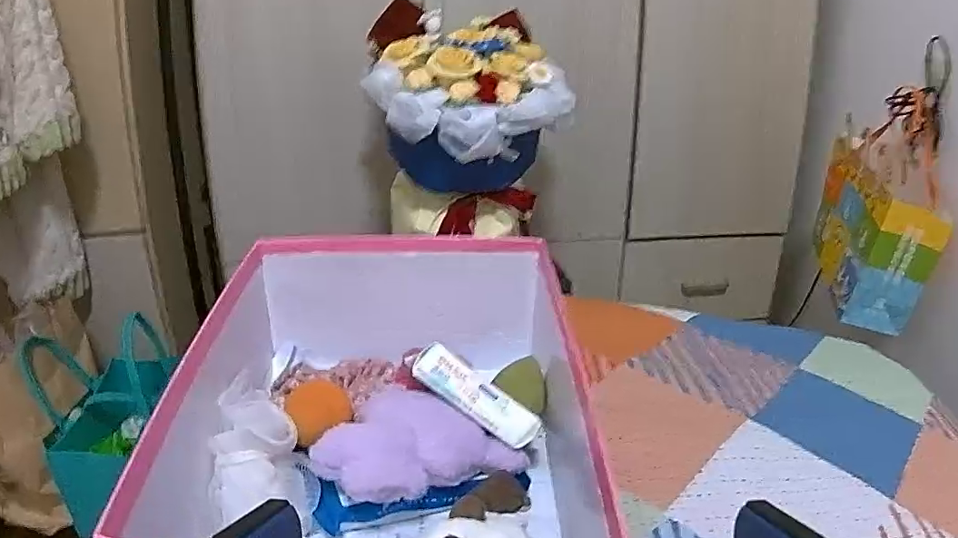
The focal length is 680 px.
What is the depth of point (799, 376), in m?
0.543
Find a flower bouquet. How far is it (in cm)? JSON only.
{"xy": [472, 98], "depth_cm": 75.4}
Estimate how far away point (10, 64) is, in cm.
76.4
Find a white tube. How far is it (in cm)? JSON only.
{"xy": [477, 393], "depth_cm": 38.4}
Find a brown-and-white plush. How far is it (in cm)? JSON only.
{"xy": [481, 529], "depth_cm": 29.0}
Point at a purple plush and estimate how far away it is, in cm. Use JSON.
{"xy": [413, 452], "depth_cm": 35.3}
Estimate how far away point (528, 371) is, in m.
0.437
